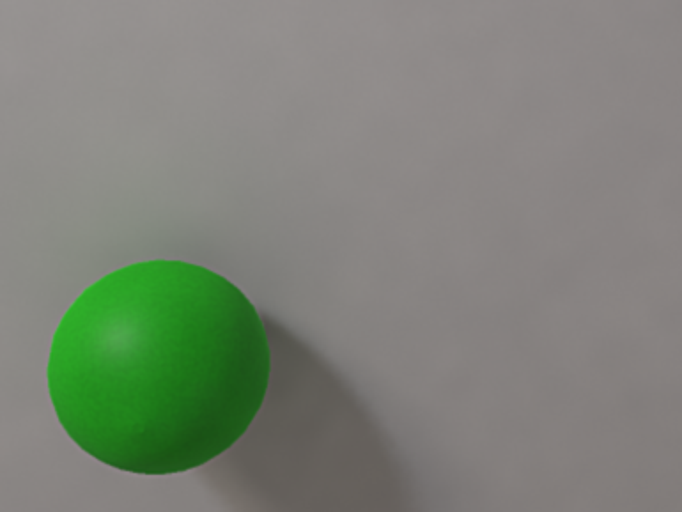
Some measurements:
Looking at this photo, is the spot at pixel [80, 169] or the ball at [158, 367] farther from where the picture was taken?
the spot at pixel [80, 169]
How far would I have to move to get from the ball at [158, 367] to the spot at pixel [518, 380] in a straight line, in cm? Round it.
8 cm
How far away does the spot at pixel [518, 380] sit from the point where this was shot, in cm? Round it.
18 cm
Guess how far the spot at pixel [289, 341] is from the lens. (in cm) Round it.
17 cm
